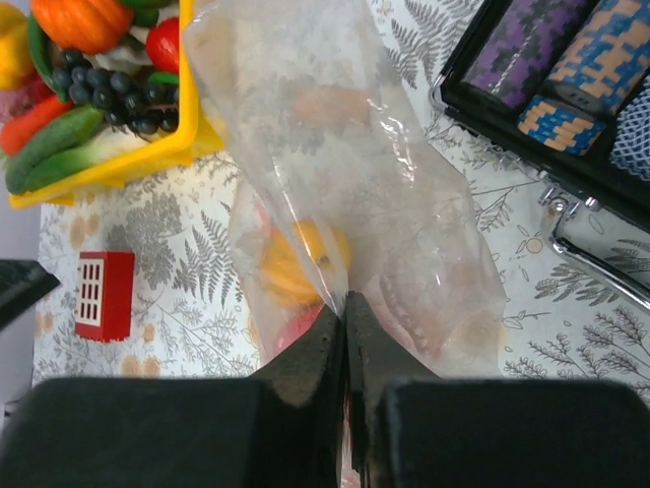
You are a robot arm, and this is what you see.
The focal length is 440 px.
For this photo, is pixel <356, 315> or pixel <108, 212> closer to the camera? -> pixel <356, 315>
For this photo, is pixel <532, 93> or pixel <103, 127> closer to the camera? -> pixel <532, 93>
For this photo, is pixel <501, 31> or pixel <40, 360> closer to the camera? -> pixel <501, 31>
For the log: distance between pixel <103, 127> and pixel <299, 381> (centimeters)? Leave out the unit. -> 47.5
How far away does pixel <299, 381> sit from the point where this was shot (centimeters)? Leave out the unit. -> 7.7
